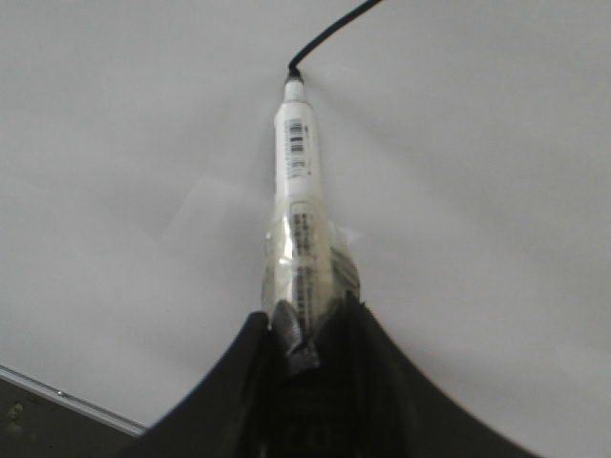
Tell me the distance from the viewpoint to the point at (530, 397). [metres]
0.218
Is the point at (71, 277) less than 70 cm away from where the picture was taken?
yes
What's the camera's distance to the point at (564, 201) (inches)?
7.1
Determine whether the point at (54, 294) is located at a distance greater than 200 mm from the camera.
yes
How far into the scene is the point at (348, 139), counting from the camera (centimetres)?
19.3
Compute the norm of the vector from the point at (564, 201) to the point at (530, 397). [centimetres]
9.6
